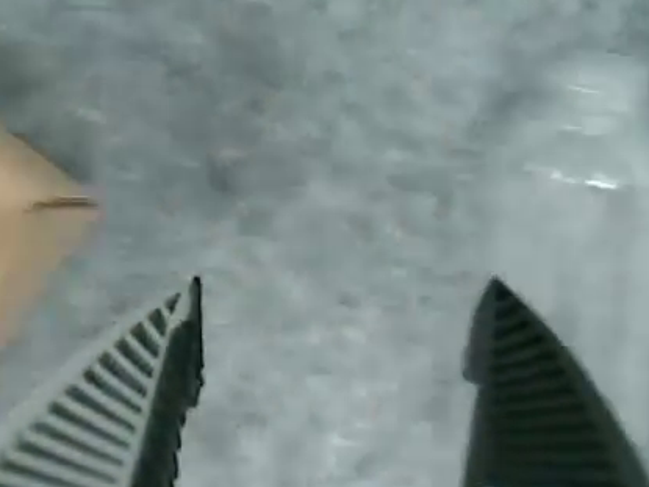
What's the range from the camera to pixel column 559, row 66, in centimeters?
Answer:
18.2 centimeters
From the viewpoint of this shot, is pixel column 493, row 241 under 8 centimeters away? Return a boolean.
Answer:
False
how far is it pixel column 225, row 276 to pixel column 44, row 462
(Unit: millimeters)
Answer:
92 millimeters
